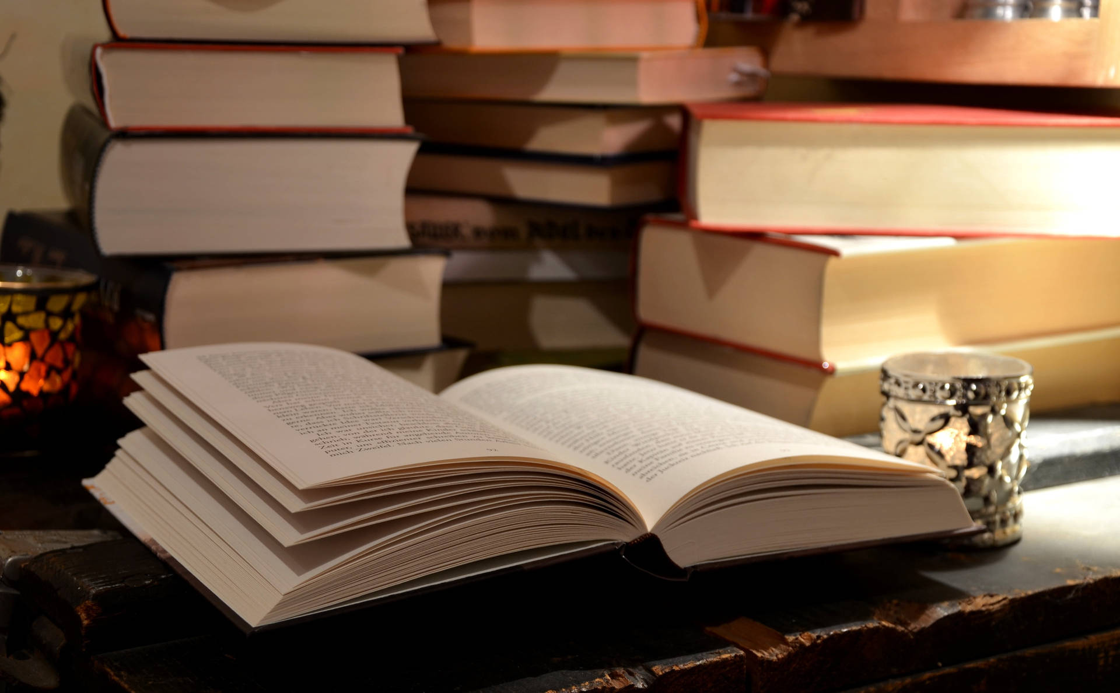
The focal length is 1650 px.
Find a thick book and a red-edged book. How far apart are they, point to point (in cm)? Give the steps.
Thick book: pixel (471, 478), depth ≈ 53.8 cm
Red-edged book: pixel (248, 86), depth ≈ 71.2 cm
Difference in the image plane ≈ 18.8 cm
Depth difference = 71.2 - 53.8 = 17.4 cm
Total distance = sqrt(difference in the image plane^2 + depth difference^2) = sqrt(18.8^2 + 17.4^2) = 25.6 cm
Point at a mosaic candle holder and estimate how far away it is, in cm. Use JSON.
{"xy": [965, 429], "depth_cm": 62.2}
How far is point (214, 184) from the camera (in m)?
0.716
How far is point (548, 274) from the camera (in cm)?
87.1
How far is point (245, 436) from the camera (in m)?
0.548
